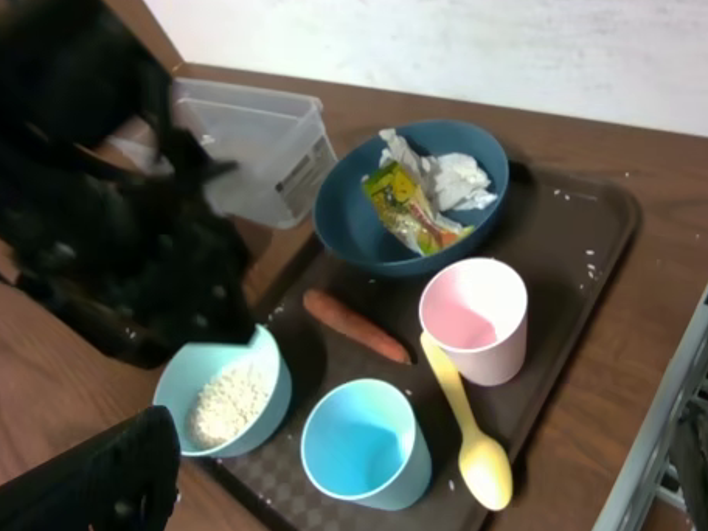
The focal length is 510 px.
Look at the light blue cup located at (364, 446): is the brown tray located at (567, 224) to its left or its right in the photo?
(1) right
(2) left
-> 1
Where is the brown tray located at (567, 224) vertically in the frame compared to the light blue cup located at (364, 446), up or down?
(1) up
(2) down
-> 1
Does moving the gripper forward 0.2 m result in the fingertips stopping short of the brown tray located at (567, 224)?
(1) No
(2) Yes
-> 2
